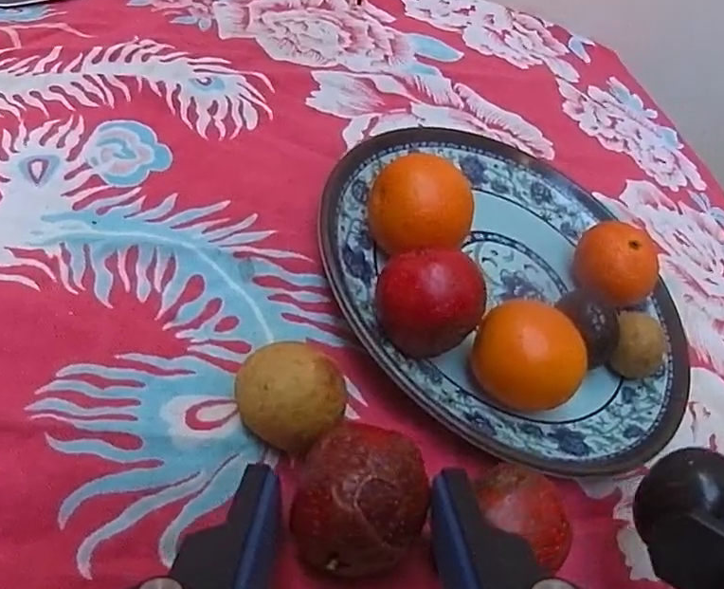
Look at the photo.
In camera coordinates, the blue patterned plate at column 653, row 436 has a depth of 0.17 meters.
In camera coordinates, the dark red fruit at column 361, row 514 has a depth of 0.11 meters.
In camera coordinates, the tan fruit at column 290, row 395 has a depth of 0.13 meters.
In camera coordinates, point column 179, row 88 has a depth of 0.21 meters.
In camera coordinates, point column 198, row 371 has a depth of 0.15 meters.
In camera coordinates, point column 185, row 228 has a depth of 0.17 meters.
